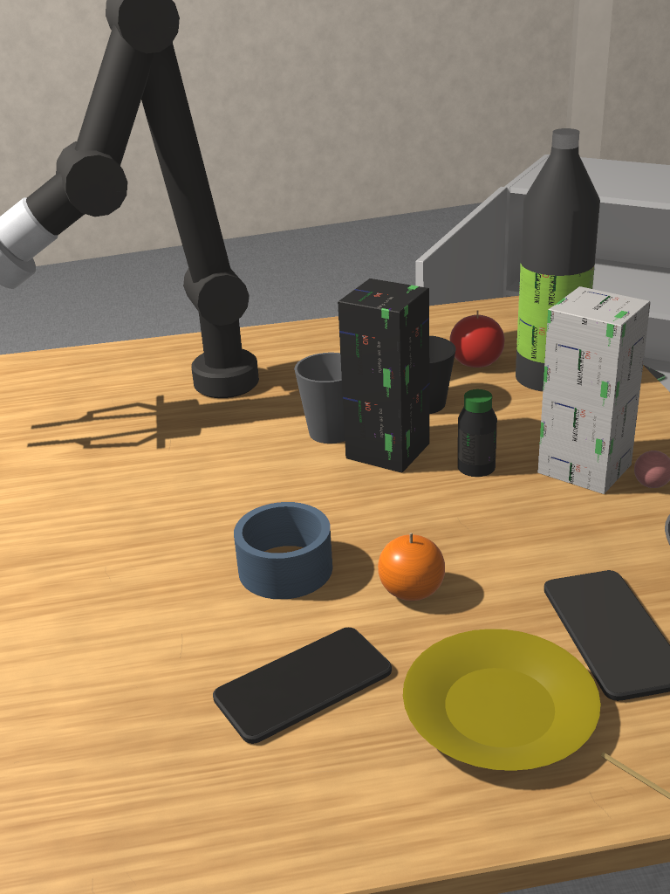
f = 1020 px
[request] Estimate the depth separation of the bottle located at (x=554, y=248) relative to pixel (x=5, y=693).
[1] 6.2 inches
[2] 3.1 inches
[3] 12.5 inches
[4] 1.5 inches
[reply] 3
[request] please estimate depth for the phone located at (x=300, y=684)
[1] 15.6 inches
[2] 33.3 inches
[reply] 2
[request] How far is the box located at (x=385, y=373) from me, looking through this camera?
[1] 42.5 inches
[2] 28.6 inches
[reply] 1
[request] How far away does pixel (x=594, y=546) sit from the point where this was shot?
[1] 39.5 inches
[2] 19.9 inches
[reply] 1
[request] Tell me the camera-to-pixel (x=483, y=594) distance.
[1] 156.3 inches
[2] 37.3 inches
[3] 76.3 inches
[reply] 2
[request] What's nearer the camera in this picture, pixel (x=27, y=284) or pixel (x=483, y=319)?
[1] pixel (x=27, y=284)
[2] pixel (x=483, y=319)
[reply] 2
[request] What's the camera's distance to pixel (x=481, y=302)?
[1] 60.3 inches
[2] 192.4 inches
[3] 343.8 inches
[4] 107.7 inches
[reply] 1
